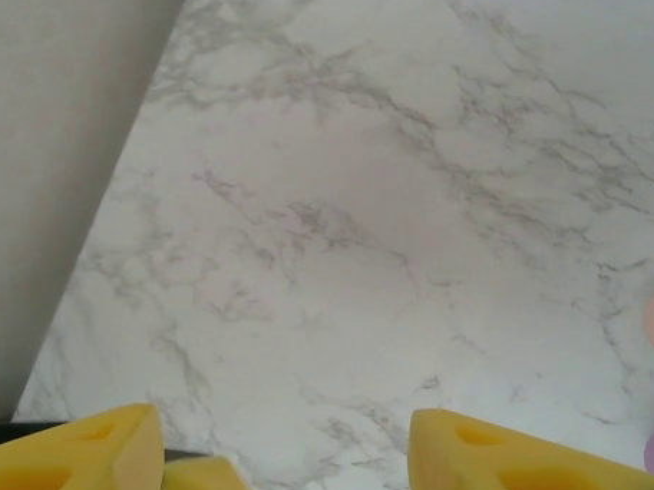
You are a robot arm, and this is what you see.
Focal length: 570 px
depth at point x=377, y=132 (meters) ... 0.489
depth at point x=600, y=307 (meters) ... 0.369
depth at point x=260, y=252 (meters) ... 0.523
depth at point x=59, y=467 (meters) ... 0.070
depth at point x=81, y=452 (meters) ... 0.073
